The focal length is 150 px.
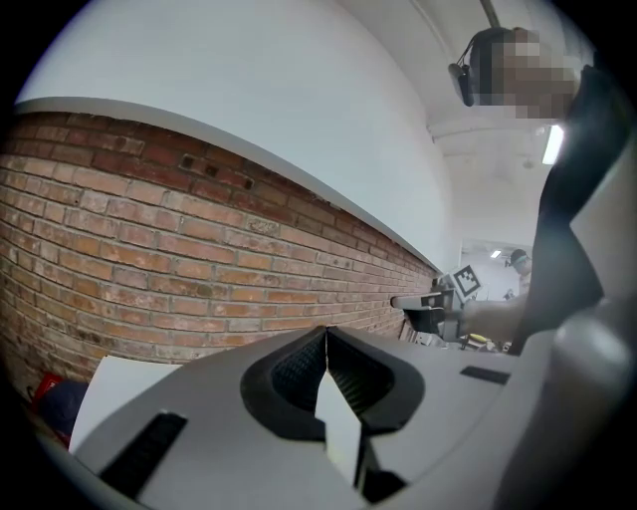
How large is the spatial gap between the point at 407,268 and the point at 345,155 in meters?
1.210

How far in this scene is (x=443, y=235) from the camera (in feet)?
5.618

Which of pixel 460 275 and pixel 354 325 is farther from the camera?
pixel 354 325

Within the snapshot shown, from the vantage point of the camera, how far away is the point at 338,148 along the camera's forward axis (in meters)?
0.451

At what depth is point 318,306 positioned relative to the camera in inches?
26.72

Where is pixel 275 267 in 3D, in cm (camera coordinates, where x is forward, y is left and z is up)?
(52.5, 16.4, -4.9)

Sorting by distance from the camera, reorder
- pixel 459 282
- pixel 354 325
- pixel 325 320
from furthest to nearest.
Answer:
pixel 354 325, pixel 325 320, pixel 459 282

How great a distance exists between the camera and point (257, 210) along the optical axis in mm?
461

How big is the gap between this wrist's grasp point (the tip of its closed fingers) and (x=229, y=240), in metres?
0.434

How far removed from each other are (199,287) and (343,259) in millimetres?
608

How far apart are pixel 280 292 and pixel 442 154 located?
8.938ft

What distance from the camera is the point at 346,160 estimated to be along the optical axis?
480 millimetres

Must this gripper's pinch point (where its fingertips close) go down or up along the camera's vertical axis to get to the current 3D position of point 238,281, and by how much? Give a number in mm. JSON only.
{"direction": "down", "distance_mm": 36}

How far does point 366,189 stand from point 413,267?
4.049ft

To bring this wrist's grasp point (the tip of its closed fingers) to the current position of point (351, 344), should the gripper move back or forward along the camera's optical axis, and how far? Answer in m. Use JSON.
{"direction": "back", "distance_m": 0.028}

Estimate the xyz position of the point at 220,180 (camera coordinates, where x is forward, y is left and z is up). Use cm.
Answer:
(37.5, 30.1, 22.0)

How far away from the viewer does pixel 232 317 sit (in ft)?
1.455

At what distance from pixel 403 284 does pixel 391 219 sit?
86.4 centimetres

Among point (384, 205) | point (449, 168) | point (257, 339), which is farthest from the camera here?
point (449, 168)

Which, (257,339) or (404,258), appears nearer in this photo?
(257,339)

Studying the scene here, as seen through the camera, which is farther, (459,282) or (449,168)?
(449,168)

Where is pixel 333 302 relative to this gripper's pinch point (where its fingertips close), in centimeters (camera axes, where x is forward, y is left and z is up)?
(62.8, -5.8, -19.2)

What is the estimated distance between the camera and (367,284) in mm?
908

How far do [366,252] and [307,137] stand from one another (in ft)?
2.163

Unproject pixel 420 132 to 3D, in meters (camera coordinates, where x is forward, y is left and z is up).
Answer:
(0.976, -0.891, 1.084)

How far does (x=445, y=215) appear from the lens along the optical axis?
5.700 ft

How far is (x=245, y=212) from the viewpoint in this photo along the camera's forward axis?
438 mm
